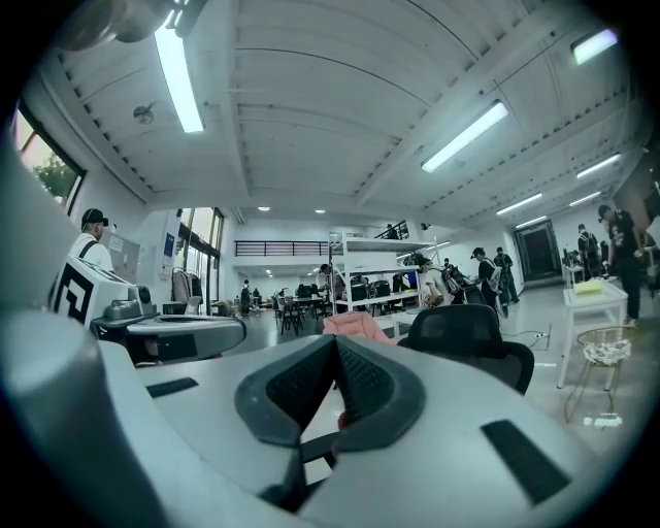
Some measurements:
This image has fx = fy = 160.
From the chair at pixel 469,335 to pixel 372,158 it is 2.27 m.
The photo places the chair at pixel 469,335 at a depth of 0.38 m.
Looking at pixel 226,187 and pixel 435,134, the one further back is pixel 226,187.
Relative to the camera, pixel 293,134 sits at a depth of 1.47 m.
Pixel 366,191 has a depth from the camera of 2.49 m.
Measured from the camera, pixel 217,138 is 1.29 m away.
